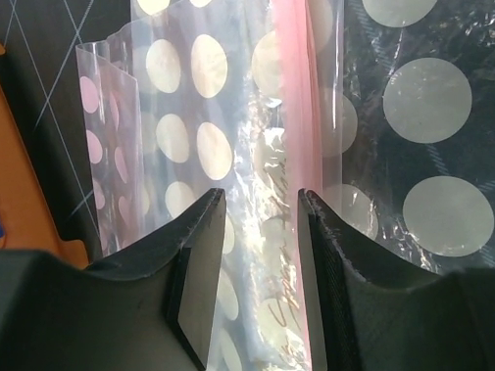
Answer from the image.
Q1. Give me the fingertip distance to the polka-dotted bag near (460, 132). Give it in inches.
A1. Around 2.9 in, I'd say.

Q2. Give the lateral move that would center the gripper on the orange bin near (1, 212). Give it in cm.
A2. Just about 24.0 cm to the left.

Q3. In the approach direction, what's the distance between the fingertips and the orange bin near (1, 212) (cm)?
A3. 9.8 cm along the approach axis.

